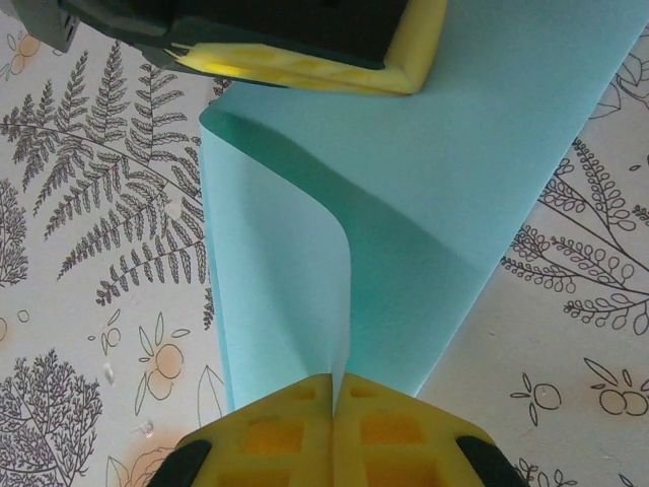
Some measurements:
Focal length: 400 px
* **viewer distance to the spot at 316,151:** 115mm.
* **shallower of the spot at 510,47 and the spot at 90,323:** The spot at 510,47.
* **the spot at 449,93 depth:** 104mm.
